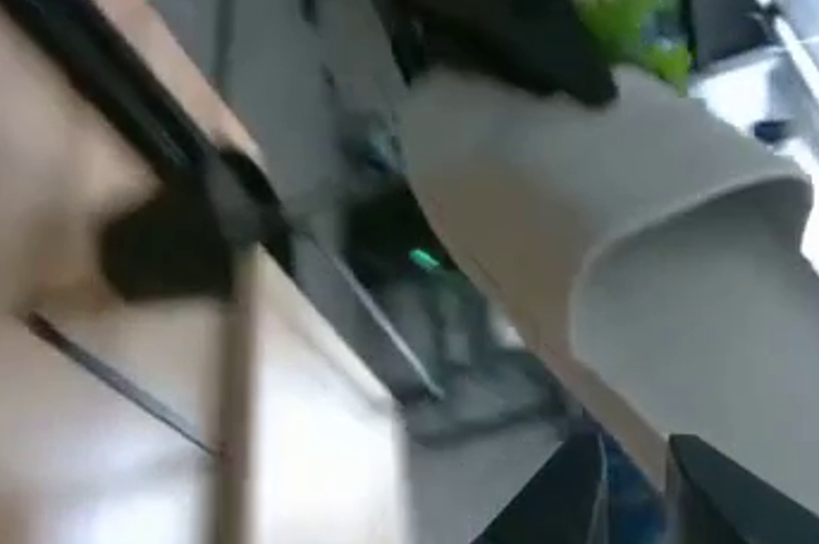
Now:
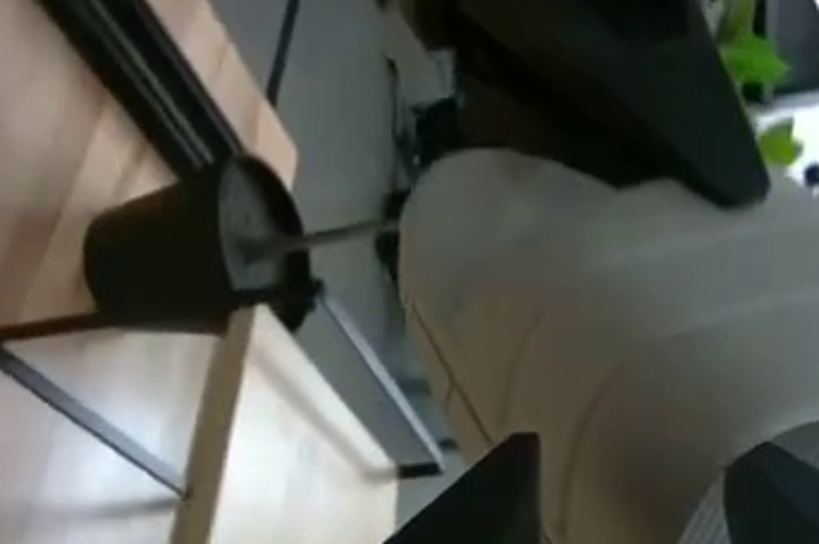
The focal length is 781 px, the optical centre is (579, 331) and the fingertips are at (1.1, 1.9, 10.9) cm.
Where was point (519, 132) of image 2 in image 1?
[468, 63]
